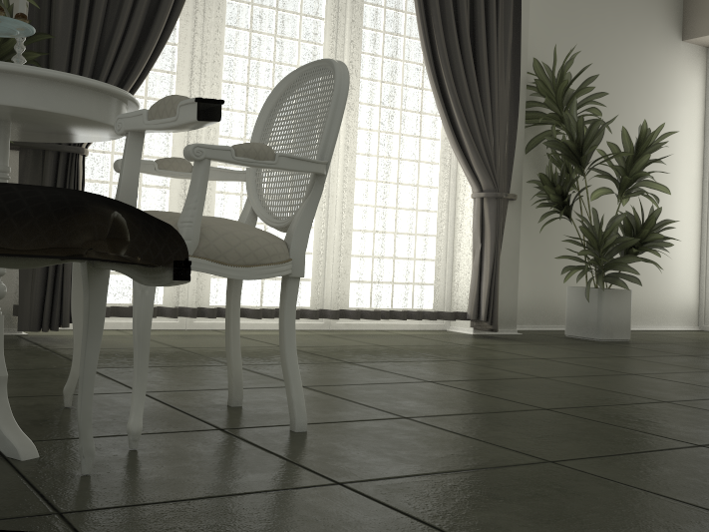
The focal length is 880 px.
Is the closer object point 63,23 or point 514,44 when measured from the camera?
point 63,23

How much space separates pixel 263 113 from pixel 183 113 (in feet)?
4.13

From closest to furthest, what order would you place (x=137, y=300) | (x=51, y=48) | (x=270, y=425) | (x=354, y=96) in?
(x=137, y=300) < (x=270, y=425) < (x=51, y=48) < (x=354, y=96)

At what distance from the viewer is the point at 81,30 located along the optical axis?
4.24 metres

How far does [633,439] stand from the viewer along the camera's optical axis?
2571mm

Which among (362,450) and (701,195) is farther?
(701,195)

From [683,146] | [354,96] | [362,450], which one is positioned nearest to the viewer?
[362,450]

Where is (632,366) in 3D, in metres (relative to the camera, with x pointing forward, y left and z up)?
(4.54, -1.40, -0.50)

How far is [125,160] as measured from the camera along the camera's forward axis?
66.3 inches

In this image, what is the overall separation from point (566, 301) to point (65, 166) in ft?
12.0

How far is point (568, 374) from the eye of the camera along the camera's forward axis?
13.3 feet

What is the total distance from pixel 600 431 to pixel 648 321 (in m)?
5.17

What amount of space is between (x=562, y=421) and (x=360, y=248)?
276cm

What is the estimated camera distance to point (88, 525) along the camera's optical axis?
149 cm

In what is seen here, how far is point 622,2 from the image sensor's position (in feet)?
23.8

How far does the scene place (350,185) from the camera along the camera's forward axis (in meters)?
5.46

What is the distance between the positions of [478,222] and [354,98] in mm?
1148

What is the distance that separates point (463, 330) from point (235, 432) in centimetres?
397

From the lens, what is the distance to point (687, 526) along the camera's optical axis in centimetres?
172

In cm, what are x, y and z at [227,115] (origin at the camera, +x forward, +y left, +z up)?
(490, 71, 85)

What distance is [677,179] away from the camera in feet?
25.3

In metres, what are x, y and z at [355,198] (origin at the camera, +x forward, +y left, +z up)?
(5.47, -0.01, 0.42)

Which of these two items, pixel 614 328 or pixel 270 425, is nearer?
pixel 270 425
